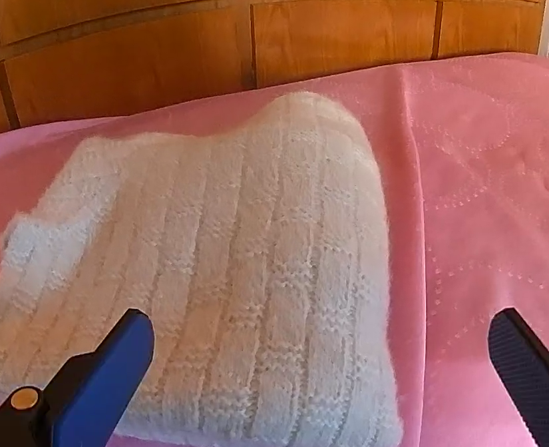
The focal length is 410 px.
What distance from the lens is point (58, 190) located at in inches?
9.34

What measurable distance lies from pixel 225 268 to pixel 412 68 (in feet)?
1.816

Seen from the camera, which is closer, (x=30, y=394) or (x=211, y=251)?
(x=30, y=394)

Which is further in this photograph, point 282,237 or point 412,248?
point 412,248

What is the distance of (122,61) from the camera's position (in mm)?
570

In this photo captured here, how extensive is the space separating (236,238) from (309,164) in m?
0.068

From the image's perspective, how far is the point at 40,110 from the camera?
0.555 meters

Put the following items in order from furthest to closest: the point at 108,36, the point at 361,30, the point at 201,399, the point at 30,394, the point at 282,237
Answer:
the point at 361,30, the point at 108,36, the point at 282,237, the point at 201,399, the point at 30,394

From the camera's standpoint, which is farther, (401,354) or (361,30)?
(361,30)

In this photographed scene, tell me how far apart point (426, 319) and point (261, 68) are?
54.4 centimetres

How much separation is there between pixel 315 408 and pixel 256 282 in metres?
0.062

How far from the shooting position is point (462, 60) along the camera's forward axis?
0.658m

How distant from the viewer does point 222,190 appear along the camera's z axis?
234 millimetres

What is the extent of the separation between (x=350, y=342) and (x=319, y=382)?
2.3cm

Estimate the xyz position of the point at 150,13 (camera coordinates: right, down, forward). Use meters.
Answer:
(-0.197, -0.313, 0.549)

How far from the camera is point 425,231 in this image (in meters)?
0.303

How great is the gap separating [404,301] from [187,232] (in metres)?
0.135

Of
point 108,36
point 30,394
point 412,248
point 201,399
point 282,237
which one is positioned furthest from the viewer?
point 108,36

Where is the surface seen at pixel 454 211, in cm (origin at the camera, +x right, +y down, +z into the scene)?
(14.7, -0.9, 31.6)

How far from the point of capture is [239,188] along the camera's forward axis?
0.762 feet

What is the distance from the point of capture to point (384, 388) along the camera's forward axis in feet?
0.517

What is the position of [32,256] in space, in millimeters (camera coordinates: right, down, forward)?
(-130, 19, 193)

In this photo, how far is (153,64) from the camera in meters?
0.592
